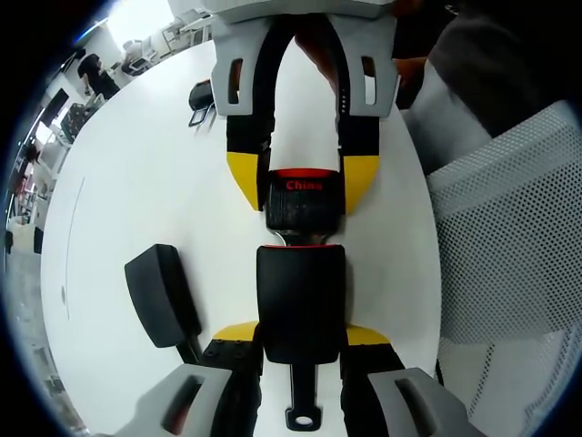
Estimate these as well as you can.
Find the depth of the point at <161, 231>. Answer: 14.7 centimetres.
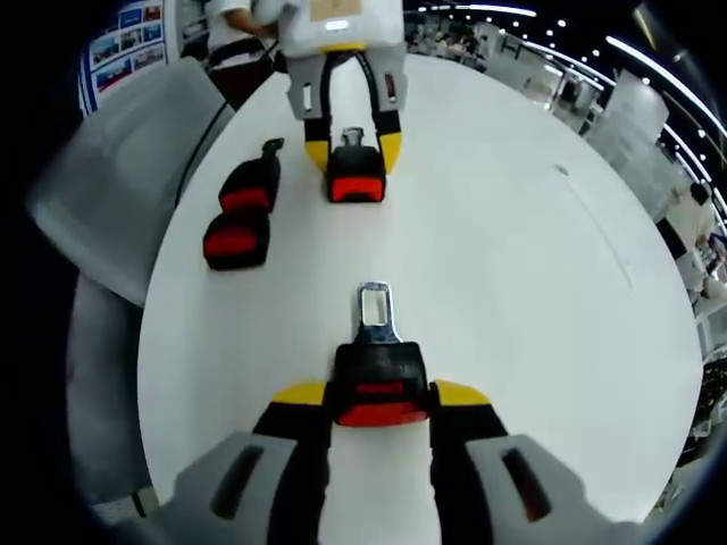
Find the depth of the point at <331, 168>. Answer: 19.4 centimetres.
